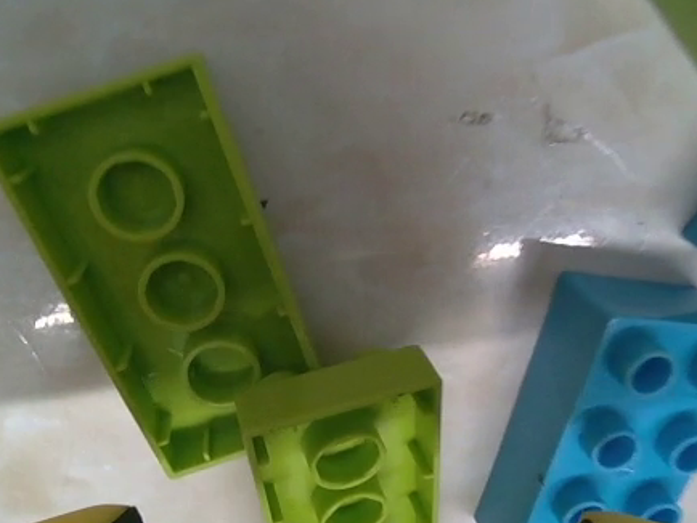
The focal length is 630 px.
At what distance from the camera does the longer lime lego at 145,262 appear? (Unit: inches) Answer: That's 3.9 inches.
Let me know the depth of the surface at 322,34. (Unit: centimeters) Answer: 9.8 centimeters from the camera.
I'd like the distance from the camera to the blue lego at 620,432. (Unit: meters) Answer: I'd estimate 0.107 meters.
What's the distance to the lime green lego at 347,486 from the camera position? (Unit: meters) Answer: It's 0.104 meters away.
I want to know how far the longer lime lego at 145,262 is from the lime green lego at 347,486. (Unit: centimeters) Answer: About 4.9 centimeters apart.
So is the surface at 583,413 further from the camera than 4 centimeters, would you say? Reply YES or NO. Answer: YES
